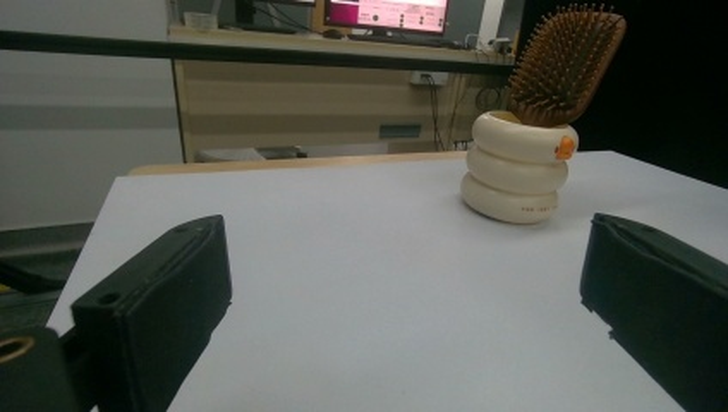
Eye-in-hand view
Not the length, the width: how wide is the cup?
~9.6 cm.
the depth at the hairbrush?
~36.6 cm.
